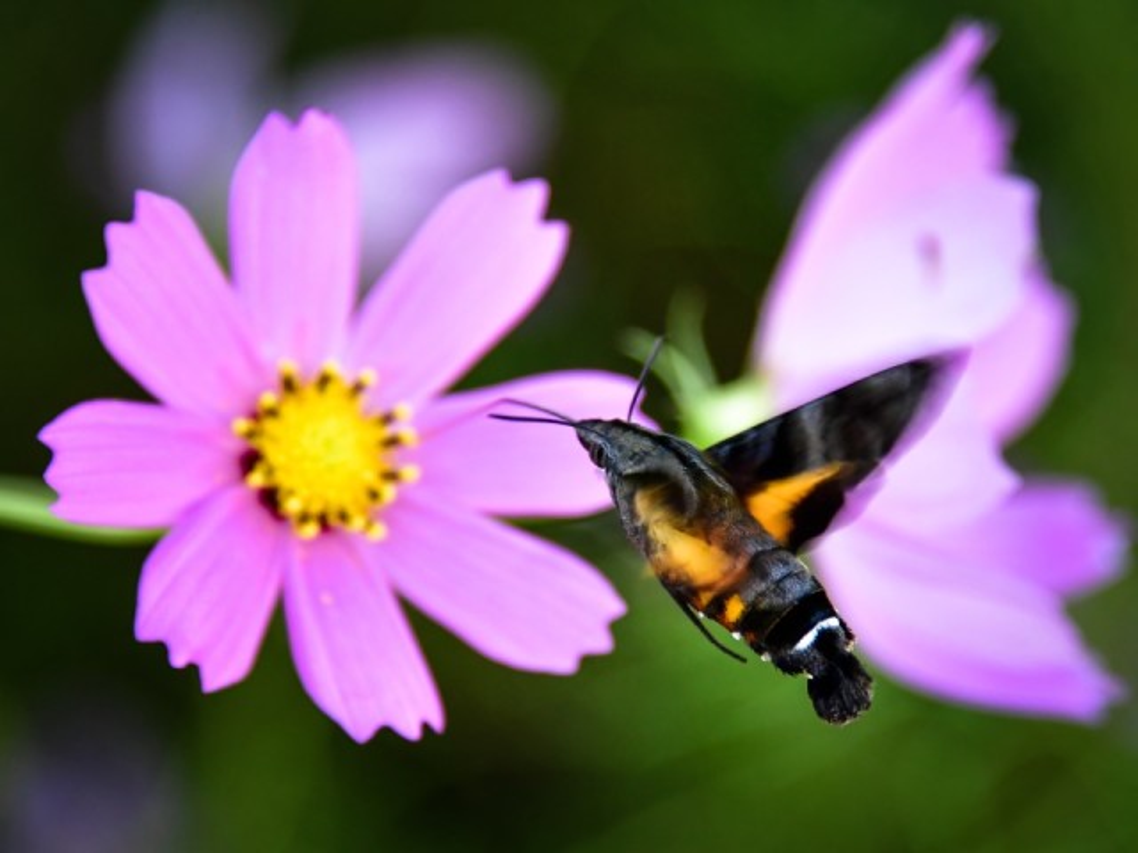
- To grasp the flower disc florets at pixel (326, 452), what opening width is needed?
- roughly 1.5 cm
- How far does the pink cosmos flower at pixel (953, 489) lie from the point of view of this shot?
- roughly 24.3 cm
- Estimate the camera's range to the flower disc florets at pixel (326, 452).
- roughly 23.1 cm
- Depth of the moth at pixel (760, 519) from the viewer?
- roughly 21.8 cm
